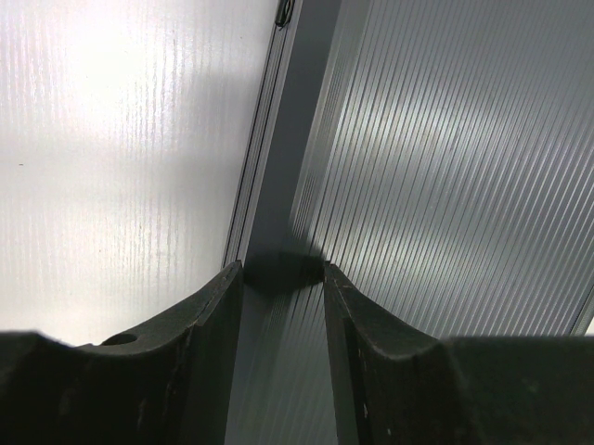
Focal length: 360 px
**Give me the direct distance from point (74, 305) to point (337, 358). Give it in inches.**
7.9 inches

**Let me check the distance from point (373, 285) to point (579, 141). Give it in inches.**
4.6 inches

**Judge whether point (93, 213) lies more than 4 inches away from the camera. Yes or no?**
yes

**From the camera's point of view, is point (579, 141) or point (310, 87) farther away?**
point (579, 141)

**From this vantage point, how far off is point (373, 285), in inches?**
6.4 inches

